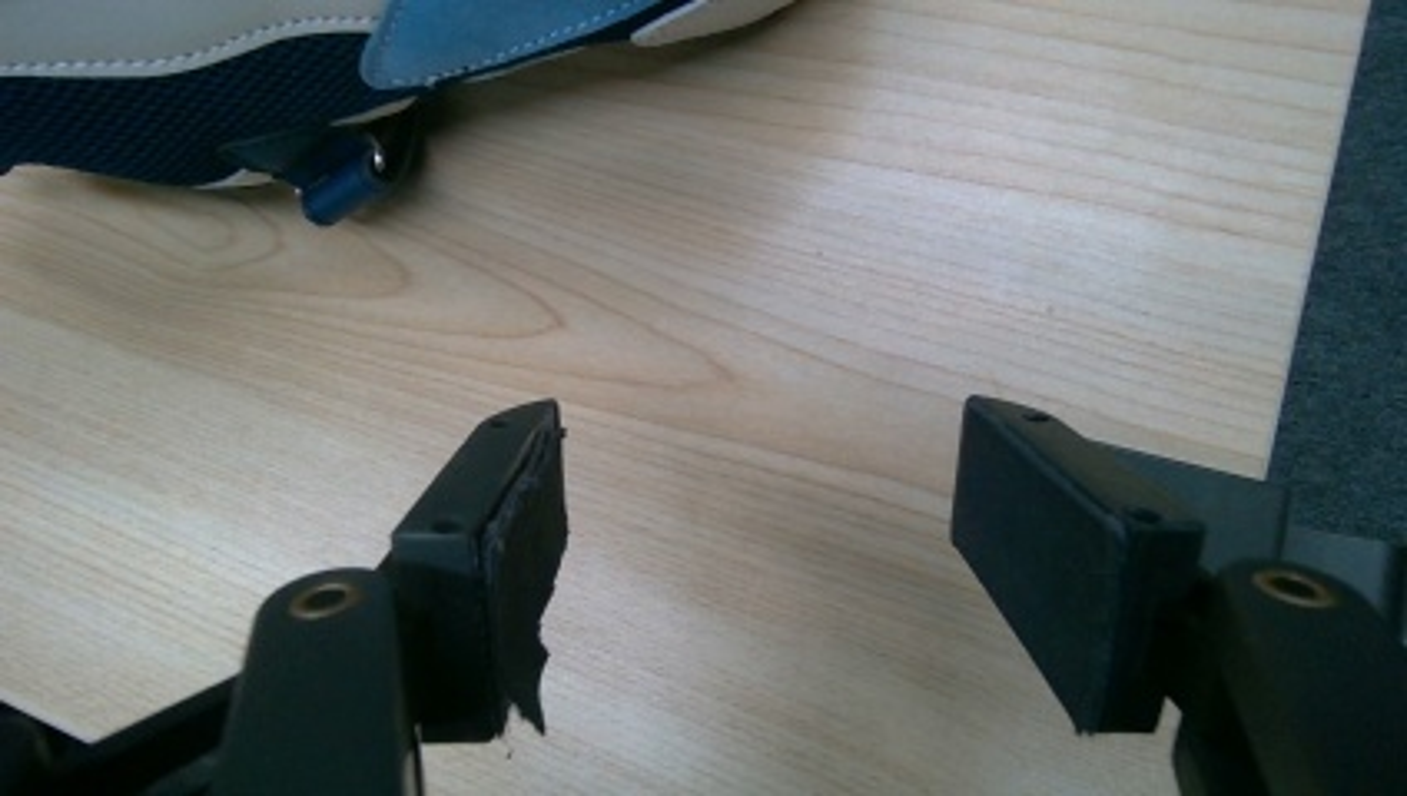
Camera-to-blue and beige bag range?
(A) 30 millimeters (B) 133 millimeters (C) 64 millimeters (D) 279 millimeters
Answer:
(B)
